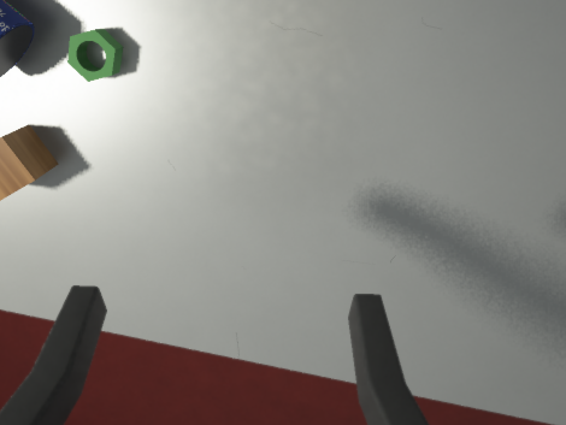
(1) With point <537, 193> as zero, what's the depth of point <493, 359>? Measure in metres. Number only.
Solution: 0.041
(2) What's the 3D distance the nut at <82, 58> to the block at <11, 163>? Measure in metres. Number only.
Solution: 0.055
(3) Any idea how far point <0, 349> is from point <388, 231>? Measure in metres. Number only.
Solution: 1.390
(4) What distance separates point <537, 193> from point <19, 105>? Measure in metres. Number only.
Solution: 0.245
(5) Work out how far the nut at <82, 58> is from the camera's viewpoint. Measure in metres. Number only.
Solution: 0.198
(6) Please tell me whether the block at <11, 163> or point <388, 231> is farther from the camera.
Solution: point <388, 231>
